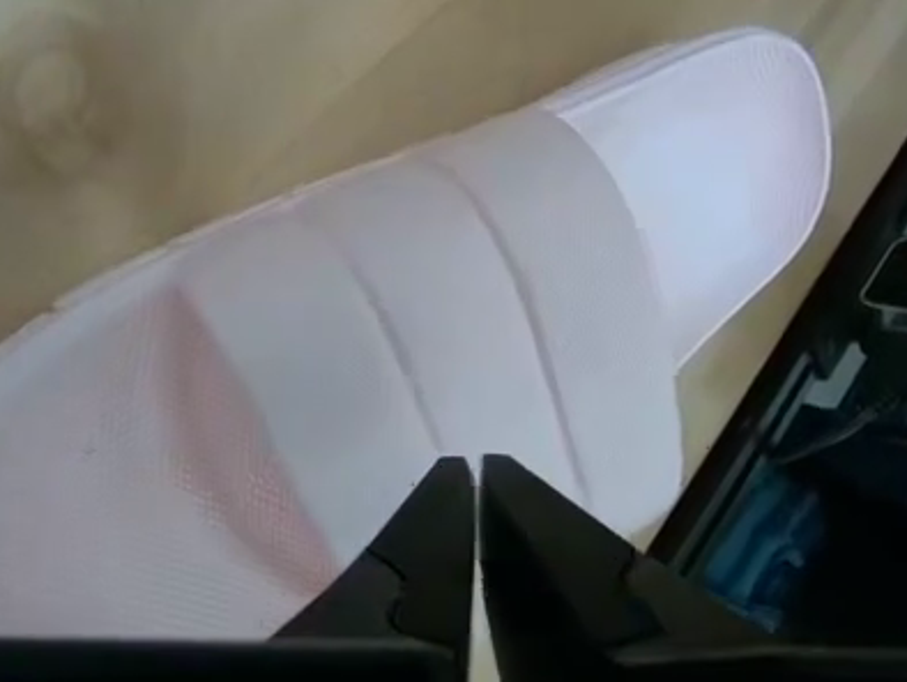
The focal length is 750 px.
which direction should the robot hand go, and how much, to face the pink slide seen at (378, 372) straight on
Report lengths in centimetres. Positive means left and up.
[1.1, 1.5]
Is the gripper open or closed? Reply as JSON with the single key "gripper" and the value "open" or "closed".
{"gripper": "closed"}
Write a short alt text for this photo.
A pale pink slide sandal lies on a light wooden surface in front of a dark gripper.
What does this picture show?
It shows a close view of a light pink slip-on sandal with a wide ridged strap on a wooden surface, with dark gripper fingers at the bottom and a dark area with some items at the right.
